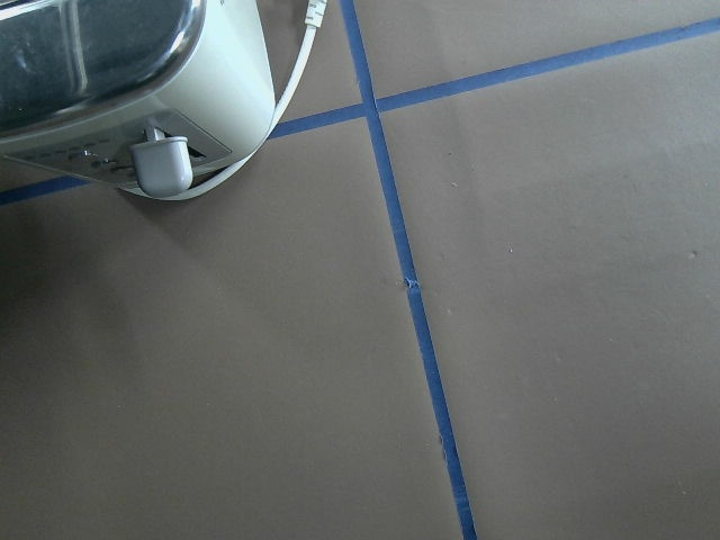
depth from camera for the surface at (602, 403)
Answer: roughly 385 millimeters
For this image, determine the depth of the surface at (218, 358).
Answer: roughly 392 millimeters
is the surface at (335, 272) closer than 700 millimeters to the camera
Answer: yes
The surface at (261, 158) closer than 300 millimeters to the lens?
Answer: no
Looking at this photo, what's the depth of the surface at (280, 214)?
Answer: roughly 388 millimeters
